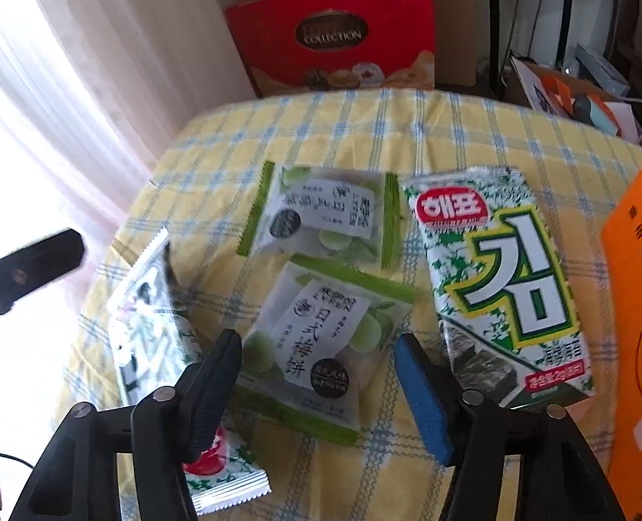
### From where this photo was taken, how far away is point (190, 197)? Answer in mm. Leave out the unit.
211

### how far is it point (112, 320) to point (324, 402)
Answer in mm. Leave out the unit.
146

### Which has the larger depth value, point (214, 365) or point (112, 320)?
point (112, 320)

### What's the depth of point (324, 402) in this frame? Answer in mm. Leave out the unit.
112

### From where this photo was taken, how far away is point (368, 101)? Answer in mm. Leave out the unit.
213

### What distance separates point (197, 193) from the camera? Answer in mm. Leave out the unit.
211

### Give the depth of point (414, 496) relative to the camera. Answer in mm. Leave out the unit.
92

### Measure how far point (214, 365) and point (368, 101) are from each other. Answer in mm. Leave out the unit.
214

